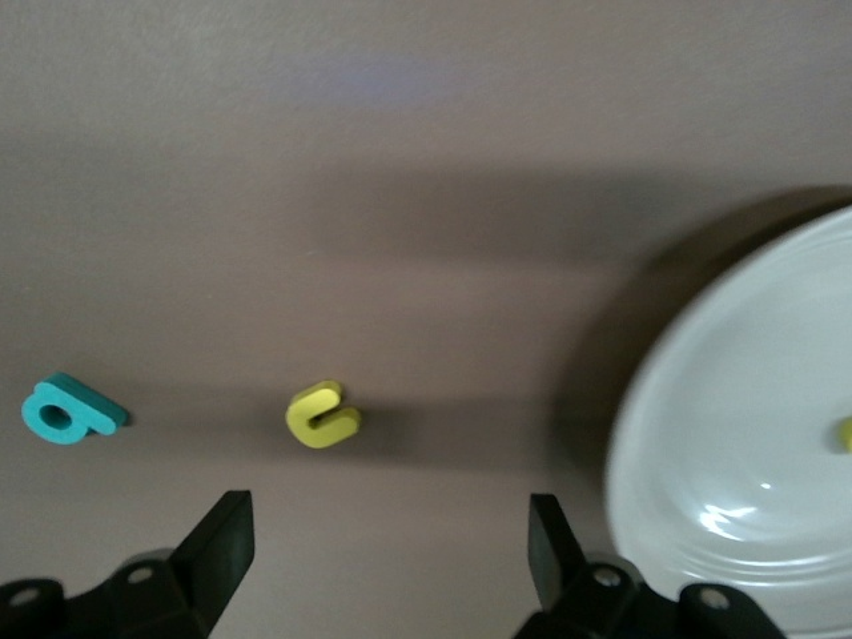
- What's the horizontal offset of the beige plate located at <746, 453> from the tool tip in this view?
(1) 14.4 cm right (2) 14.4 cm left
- 1
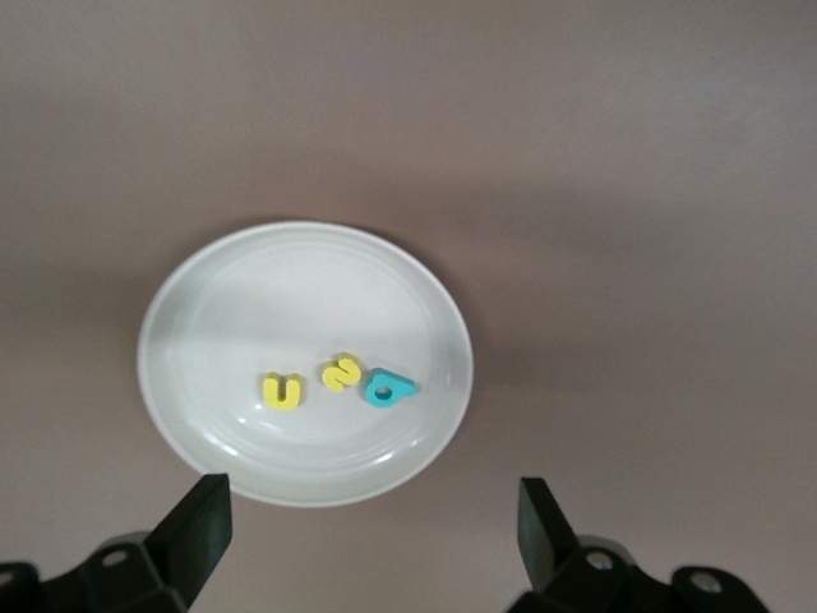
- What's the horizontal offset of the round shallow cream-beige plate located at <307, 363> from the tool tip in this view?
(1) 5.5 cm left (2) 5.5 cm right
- 1
